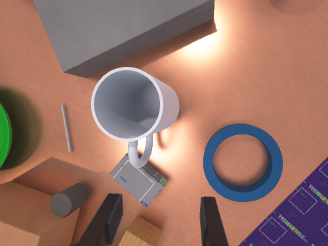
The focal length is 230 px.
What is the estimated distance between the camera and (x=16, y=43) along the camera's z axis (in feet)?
1.228

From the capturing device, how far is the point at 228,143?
31.6 cm

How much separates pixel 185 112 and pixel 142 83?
0.234 feet

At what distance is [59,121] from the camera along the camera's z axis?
14.44 inches

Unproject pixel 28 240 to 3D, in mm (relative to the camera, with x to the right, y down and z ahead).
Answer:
(-156, 137, 288)

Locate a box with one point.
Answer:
[138, 180]

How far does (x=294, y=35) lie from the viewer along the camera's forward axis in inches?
11.44

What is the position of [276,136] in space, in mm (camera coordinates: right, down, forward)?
(155, 19, 302)

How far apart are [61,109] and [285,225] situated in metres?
1.285

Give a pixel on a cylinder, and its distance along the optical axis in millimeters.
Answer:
[69,200], 320 millimeters

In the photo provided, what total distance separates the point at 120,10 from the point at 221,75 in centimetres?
15.1

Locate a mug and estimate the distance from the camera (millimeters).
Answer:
(133, 109), 338 millimeters

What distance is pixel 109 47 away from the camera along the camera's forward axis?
0.932 feet

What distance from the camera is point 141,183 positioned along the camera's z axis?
313 millimetres

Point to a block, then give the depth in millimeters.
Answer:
[137,245], 305 millimeters

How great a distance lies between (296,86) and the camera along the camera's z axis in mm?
293

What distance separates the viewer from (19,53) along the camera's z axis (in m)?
0.374
